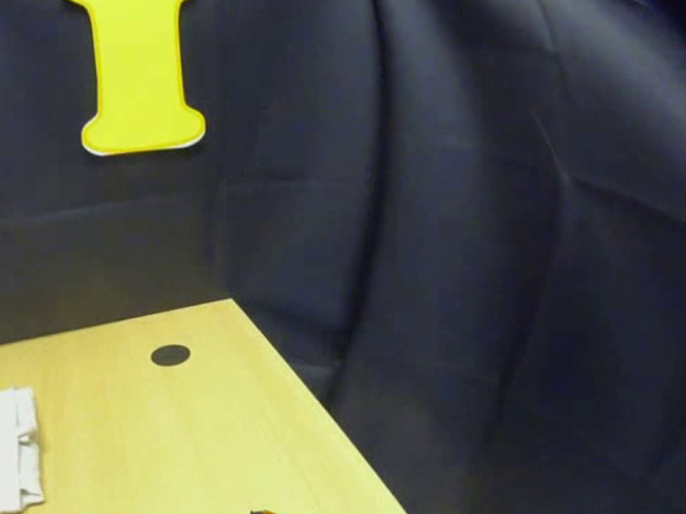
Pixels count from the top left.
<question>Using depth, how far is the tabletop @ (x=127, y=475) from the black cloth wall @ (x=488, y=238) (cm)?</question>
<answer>62.1 cm</answer>
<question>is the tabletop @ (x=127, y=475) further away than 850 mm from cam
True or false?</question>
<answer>False</answer>
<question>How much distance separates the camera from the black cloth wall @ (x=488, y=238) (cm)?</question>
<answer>69.1 cm</answer>
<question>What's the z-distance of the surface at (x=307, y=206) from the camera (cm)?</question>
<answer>72.7 cm</answer>
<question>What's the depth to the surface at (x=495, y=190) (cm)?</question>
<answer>67.2 cm</answer>
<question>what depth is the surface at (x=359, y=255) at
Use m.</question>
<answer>0.781 m</answer>
